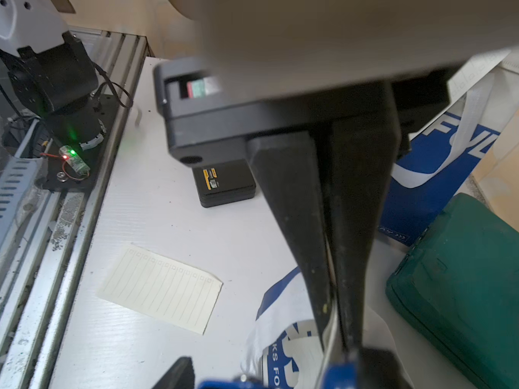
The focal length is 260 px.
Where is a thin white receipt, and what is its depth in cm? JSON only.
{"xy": [151, 284], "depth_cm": 33.6}
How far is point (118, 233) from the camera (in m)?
0.362
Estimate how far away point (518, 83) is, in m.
0.259
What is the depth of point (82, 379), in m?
0.276
